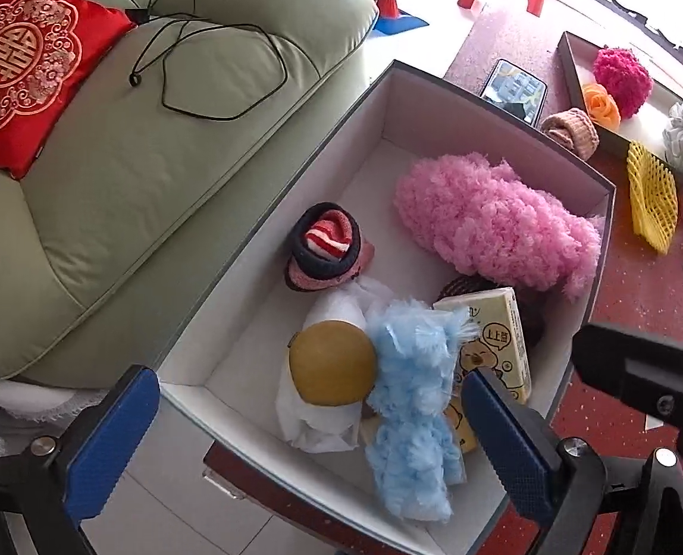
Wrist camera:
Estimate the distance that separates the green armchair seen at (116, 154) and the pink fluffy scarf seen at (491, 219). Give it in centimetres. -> 49.3 centimetres.
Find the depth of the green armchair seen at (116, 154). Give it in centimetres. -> 43.6 centimetres.
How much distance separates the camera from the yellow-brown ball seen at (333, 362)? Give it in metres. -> 0.196 metres.
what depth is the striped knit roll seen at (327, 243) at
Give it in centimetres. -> 22.5 centimetres.
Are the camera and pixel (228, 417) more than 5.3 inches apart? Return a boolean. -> True
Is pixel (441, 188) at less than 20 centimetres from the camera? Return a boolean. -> False
